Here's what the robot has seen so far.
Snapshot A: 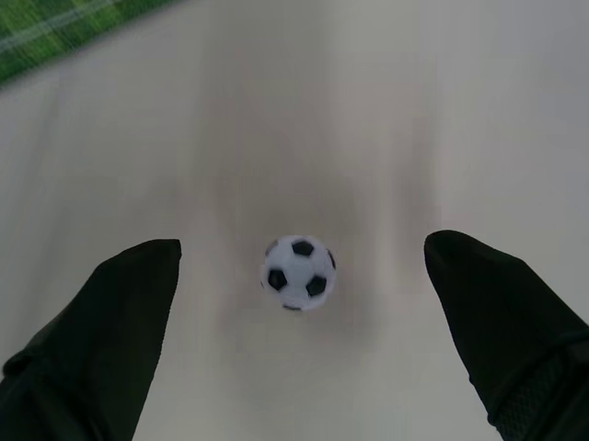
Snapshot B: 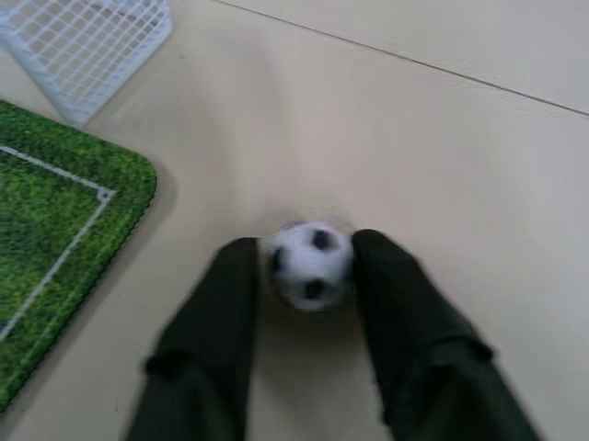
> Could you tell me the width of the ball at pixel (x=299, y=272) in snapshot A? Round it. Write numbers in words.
Two centimetres.
